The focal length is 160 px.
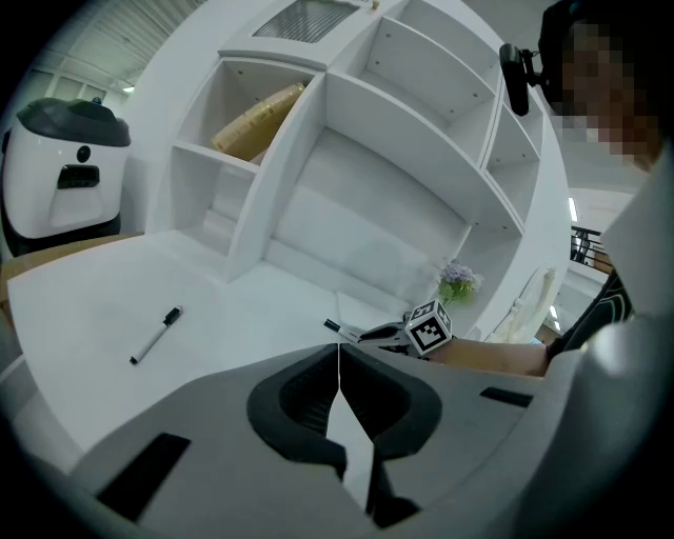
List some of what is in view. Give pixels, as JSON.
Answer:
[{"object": "tan box", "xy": [257, 119]}]

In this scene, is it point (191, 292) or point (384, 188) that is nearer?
point (191, 292)

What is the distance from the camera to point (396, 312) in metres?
0.647

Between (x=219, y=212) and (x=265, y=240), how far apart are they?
23.3cm

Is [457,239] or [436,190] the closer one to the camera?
[436,190]

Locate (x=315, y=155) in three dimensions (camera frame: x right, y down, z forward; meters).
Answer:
(-0.069, -0.378, 0.467)

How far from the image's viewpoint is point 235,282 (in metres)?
0.345

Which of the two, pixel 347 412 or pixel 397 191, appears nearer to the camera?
pixel 347 412

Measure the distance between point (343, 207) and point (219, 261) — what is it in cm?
41.8

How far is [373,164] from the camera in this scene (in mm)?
487

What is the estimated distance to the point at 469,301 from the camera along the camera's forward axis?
1.496ft

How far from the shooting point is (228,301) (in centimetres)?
28.2

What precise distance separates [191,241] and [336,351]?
52.1cm

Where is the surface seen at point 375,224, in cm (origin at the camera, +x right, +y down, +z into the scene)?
(14.0, -15.5, 55.0)

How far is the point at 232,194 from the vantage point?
1.556 ft

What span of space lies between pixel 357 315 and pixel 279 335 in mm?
266

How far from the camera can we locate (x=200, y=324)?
0.202 m

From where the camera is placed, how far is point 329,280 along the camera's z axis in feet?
1.913
